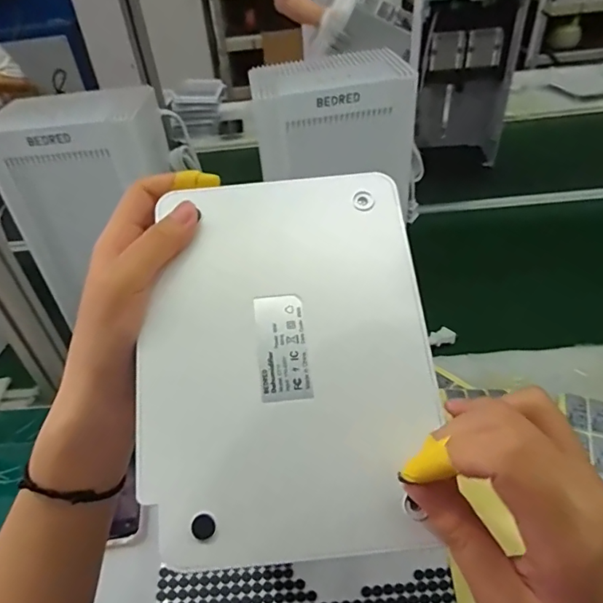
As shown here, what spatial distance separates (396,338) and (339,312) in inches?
1.23

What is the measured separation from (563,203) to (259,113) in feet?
2.275

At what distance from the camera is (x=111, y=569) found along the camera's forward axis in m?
0.489

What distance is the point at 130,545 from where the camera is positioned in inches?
19.64

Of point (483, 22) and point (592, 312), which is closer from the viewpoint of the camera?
point (592, 312)

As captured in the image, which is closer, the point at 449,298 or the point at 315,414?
the point at 315,414

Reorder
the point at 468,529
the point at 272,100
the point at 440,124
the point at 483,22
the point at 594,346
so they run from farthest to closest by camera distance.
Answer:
the point at 440,124
the point at 483,22
the point at 594,346
the point at 272,100
the point at 468,529

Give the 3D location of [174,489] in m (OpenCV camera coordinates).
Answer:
(-0.057, 0.085, 0.208)

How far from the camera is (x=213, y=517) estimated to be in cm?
20.2

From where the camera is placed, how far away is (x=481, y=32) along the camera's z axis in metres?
1.010

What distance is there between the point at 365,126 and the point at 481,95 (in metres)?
0.666

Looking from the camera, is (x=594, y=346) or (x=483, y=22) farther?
(x=483, y=22)

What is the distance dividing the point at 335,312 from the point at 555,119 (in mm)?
1304

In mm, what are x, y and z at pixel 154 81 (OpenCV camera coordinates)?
(-390, -574, 1291)

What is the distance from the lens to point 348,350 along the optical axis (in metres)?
0.235

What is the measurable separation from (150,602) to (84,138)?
50.6 centimetres

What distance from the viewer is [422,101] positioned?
110.9 centimetres

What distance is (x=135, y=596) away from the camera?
462 millimetres

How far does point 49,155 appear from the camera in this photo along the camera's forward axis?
0.554 metres

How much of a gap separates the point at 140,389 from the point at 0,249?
1.359 feet

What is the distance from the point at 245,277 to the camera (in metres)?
0.245

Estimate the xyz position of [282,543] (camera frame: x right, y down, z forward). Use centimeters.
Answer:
(-0.9, 10.7, 20.3)

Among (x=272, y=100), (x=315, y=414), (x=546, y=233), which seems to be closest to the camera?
(x=315, y=414)
